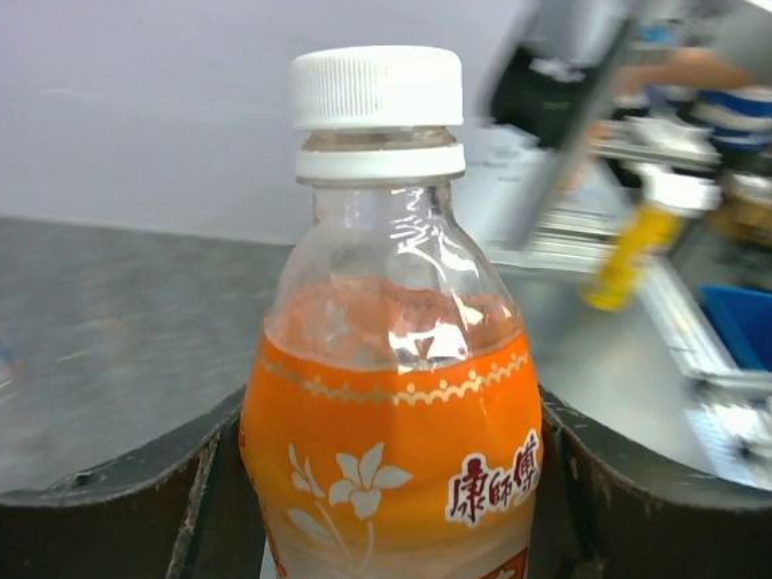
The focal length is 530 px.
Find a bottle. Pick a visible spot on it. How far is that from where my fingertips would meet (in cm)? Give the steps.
Where the fingertips would meet: pixel (394, 381), depth ≈ 14.9 cm
Bottle: pixel (390, 437), depth ≈ 7.8 cm
Ahead = object depth - fingertip depth = 7.8 - 14.9 = -7.1 cm
Right of the fingertips ≈ 0.0 cm
Down from the fingertips ≈ 0.0 cm
Total distance = √(ahead² + right² + down²) = √((-7.1)² + 0.0² + 0.0²) = 7.1 cm
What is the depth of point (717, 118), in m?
1.286
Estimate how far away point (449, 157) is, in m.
0.086
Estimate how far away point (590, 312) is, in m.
0.836
